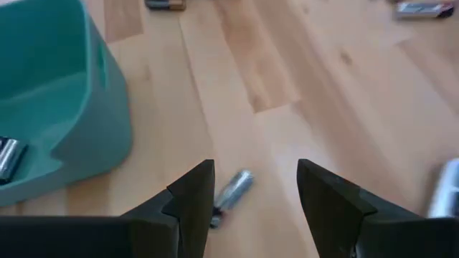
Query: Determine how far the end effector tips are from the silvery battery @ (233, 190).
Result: around 71 millimetres
